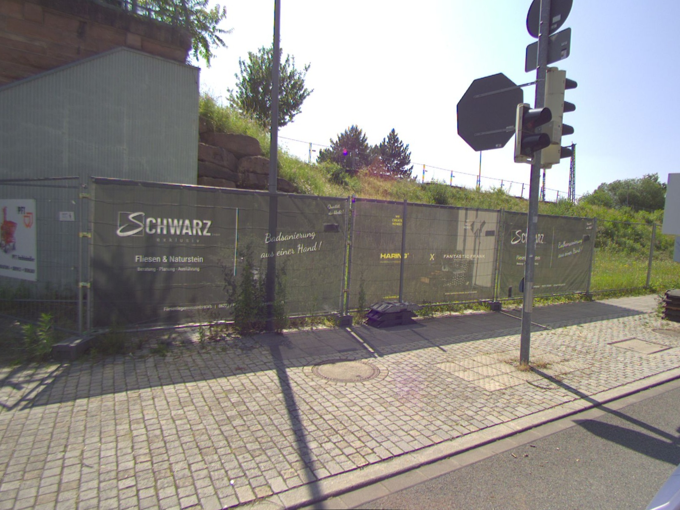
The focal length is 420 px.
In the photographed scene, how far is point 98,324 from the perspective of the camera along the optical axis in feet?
16.7

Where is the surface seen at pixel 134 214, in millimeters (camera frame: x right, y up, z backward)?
(-2495, 478, -5251)

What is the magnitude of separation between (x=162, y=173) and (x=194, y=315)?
4429 millimetres

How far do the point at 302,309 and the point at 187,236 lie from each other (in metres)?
1.97

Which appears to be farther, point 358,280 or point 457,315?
point 457,315

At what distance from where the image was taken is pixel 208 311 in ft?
18.8

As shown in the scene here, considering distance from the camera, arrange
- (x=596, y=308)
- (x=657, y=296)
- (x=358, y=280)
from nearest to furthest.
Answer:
(x=358, y=280), (x=596, y=308), (x=657, y=296)

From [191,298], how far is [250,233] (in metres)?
1.13

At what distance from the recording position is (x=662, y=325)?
7243 mm

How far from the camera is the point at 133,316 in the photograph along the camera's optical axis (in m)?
5.29

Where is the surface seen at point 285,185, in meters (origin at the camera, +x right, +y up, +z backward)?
(-1.45, 1.80, -11.37)

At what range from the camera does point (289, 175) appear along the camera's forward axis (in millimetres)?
11941

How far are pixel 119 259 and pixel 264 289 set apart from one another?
186 cm

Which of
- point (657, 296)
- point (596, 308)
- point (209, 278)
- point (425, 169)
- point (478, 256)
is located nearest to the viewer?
point (209, 278)

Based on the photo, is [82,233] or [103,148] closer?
[82,233]

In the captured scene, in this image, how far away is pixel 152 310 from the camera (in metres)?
5.40

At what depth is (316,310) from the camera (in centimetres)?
656

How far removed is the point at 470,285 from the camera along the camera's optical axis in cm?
807

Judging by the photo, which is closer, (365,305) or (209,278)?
(209,278)

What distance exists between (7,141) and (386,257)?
22.3 feet

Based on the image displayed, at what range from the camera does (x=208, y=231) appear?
5639 mm

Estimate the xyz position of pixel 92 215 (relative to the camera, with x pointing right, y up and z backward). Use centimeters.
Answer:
(-288, 44, -505)

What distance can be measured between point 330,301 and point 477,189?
3329cm
